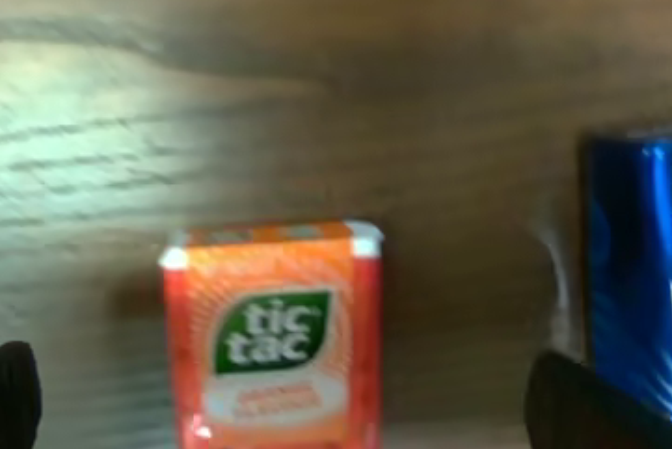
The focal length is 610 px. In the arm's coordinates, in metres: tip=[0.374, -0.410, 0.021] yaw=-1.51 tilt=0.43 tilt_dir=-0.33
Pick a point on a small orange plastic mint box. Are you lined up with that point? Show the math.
Small orange plastic mint box: at (270, 349)
Spot straight below the gripper: (265, 362)
Offset right in the picture ≈ 0.001 m
Offset up in the picture ≈ 0.003 m
Picture right, in the arm's axes = (cos(yaw), sin(yaw)) = (cos(-1.51), sin(-1.51)) = (0.061, -0.998)
Picture up, in the arm's axes = (-sin(yaw), cos(yaw)) = (0.998, 0.061)
Move = offset right × picture right + offset up × picture up = 0.001 × (0.061, -0.998) + 0.003 × (0.998, 0.061) = (0.003, -0.001) m
New position = tip + move = (0.374, -0.410) + (0.003, -0.001) = (0.377, -0.411) m
Distance to move = √(0.003² + (-0.001)²) = 0.003 m
Lined up (within 0.02 m)? 0.003 < 0.02, so yes
